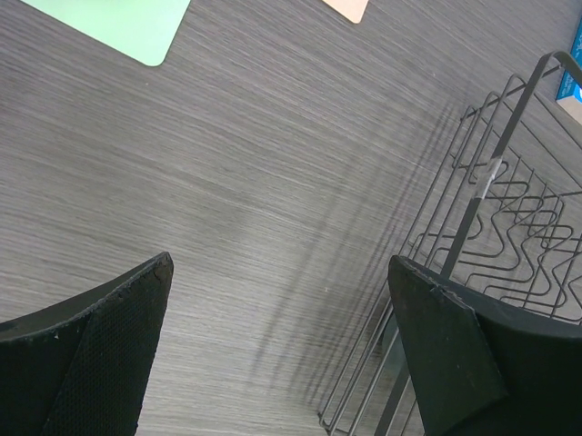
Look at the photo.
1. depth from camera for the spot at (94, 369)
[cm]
8.7
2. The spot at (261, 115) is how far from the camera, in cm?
31.6
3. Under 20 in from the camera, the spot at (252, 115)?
yes
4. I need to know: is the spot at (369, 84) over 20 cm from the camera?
yes
